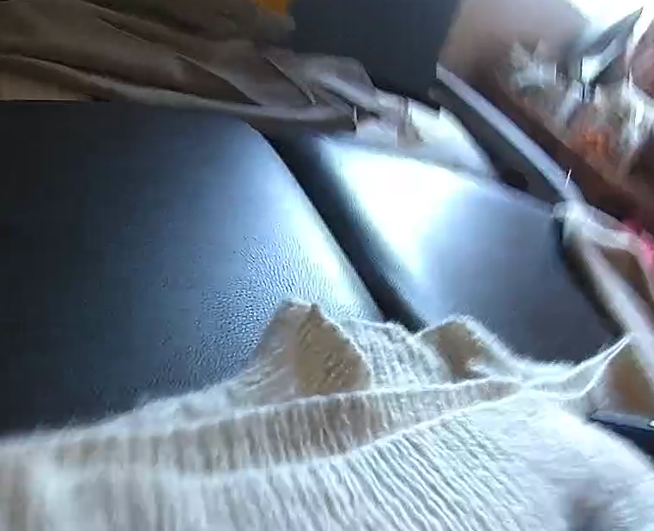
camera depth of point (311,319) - 19 cm
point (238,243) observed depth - 26 cm
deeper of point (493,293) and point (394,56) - point (394,56)
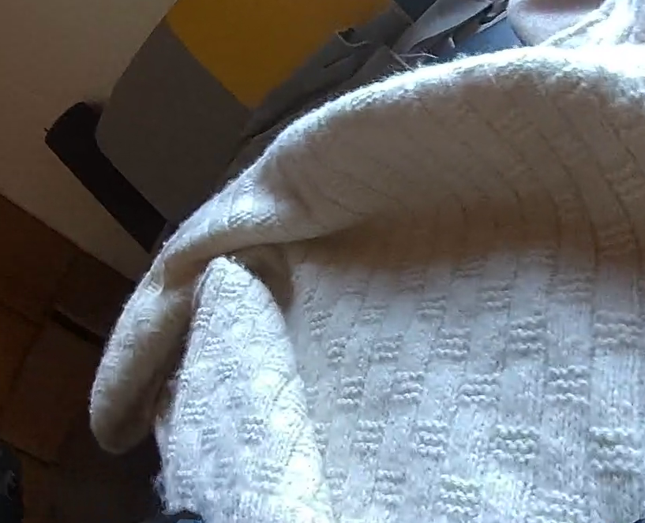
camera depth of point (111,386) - 37 cm
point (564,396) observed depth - 13 cm
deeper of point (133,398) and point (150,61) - point (150,61)
